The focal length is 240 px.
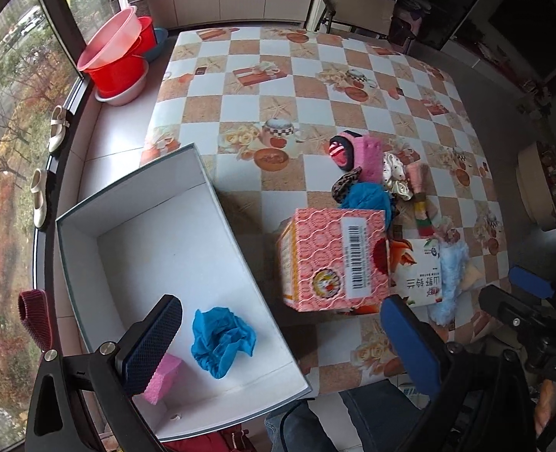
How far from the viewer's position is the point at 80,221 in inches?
8.96

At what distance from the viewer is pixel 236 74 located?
0.384m

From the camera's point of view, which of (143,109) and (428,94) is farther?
(143,109)

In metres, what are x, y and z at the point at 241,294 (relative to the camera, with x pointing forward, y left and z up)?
(0.295, 0.048, -0.088)

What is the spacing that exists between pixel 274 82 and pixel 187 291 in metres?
0.390

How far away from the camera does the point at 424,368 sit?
0.061 metres

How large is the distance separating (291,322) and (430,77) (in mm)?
711

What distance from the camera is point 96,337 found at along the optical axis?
187 millimetres

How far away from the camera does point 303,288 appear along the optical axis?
165 millimetres

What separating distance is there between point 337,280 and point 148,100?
4.229ft

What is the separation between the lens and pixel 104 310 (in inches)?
9.16

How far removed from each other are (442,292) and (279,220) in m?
0.273

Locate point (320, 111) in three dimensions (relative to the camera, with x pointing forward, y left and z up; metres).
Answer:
(0.387, -0.075, 0.206)

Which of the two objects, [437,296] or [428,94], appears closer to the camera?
[437,296]

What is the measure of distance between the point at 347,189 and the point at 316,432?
510 mm

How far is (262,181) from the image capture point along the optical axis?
1.118 ft

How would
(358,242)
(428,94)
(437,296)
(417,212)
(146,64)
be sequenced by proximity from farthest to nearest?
1. (146,64)
2. (428,94)
3. (417,212)
4. (437,296)
5. (358,242)

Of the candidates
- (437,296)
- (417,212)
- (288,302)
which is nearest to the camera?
(288,302)

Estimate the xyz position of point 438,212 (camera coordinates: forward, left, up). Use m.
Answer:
(0.369, -0.301, 0.026)

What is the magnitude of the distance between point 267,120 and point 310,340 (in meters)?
0.344

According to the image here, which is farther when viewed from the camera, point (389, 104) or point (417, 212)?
point (389, 104)

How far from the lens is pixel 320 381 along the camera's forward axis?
0.902 feet

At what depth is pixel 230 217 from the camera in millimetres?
323
